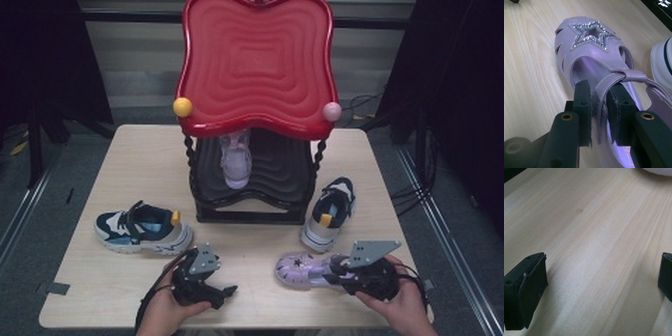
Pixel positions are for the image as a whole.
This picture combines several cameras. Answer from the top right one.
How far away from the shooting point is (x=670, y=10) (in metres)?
0.206

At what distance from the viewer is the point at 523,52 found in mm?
182

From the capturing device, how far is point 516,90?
0.527 feet

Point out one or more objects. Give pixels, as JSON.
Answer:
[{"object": "purple star sandal", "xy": [594, 52]}]

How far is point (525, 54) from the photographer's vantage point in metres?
0.181

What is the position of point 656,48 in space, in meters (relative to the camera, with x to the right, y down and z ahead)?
(0.075, -0.040, 0.168)

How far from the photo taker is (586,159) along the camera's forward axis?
135mm

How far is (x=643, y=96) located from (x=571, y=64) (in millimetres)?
87

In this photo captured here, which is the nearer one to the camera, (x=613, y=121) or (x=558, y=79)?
(x=613, y=121)

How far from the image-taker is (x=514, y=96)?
0.516ft

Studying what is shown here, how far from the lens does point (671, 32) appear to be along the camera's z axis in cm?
20.4

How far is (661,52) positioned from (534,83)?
13.7 centimetres

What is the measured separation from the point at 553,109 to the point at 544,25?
0.386ft

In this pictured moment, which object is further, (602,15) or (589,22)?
(602,15)

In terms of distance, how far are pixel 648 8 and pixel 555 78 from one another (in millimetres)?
172

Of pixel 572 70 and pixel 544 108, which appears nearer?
pixel 572 70

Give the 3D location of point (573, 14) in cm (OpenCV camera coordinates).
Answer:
(-2.1, -9.8, 21.3)

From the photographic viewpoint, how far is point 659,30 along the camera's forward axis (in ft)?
0.671
